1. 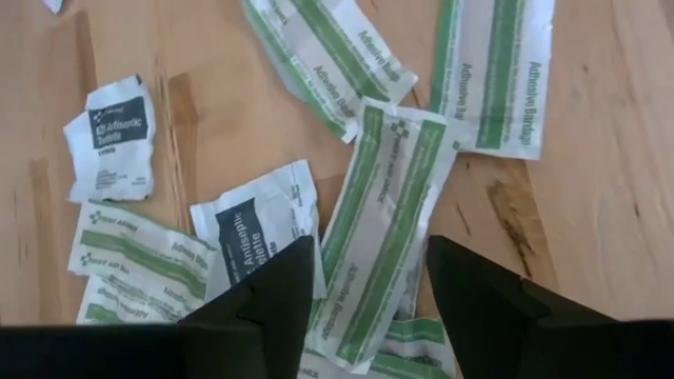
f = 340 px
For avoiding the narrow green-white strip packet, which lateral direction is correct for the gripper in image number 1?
left
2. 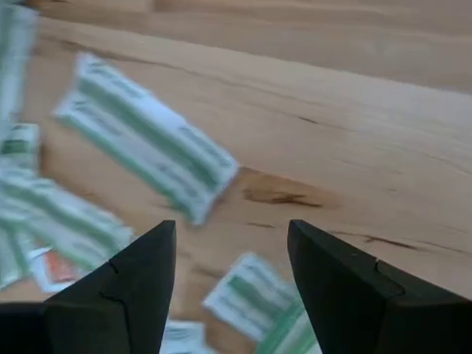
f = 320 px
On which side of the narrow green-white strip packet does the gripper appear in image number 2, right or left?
right
